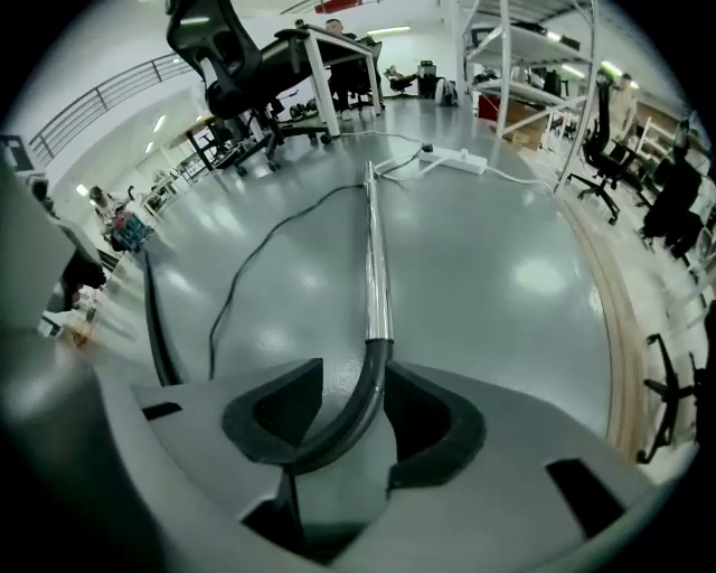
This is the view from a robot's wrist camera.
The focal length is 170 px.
far object the spot at (232, 315) vs the curved black tube at (363, 392) - the spot at (232, 315)
range to the spot at (442, 176) - 0.430 m
farthest of the spot at (234, 213) and the spot at (431, 259) - the spot at (234, 213)
the spot at (433, 171) depth estimate - 0.450 m
the spot at (302, 140) z distance from camera - 1.131 m
camera range to the spot at (360, 292) - 0.277 m
